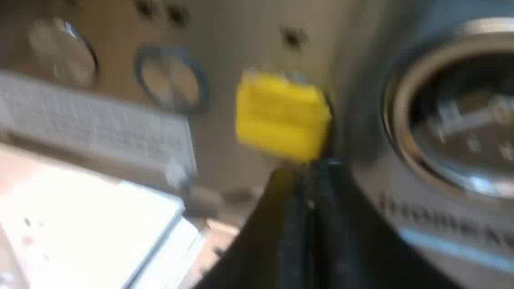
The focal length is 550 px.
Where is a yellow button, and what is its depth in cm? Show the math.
Location: (281, 110)
Opposite edges: (235, 103), (328, 132)
Apparent size = sqrt((328 - 235)^2 + (132 - 103)^2) = 97 px
Physical size ≈ 2.3 cm
Distance from the camera = focal length * physical size / apparent size = 550 * 2.3 / 97 = 13.0 cm
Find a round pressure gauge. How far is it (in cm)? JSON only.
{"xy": [496, 116], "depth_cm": 11.6}
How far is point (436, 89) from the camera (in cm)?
11.5
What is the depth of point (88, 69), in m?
0.14
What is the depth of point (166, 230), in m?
0.37
